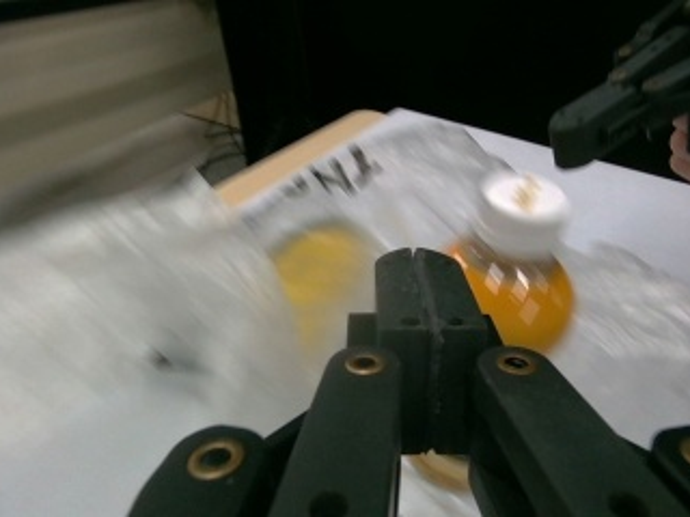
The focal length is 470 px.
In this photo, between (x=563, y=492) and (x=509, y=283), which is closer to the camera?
(x=563, y=492)

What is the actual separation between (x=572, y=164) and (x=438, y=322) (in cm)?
16.6

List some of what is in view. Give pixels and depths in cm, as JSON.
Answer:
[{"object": "bottle", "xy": [514, 291], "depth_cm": 17.3}]

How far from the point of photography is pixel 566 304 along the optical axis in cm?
17.7

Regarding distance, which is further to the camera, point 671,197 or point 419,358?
point 671,197

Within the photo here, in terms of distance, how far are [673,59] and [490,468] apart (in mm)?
228

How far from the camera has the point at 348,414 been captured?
60mm

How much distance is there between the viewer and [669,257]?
397 mm

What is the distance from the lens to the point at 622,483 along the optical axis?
0.154ft

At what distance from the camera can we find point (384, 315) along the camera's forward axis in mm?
85

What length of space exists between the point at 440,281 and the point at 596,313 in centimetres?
30.8

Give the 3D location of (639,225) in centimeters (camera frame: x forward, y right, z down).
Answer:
(43.6, 28.5, -3.2)

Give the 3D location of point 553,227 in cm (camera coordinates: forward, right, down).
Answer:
(16.7, 7.6, -1.1)

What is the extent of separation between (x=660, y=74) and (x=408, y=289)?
0.625 feet

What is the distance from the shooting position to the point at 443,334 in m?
0.079

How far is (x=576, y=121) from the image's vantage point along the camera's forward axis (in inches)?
7.99

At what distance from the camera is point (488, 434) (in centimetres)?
6.9

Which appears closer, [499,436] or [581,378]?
[499,436]
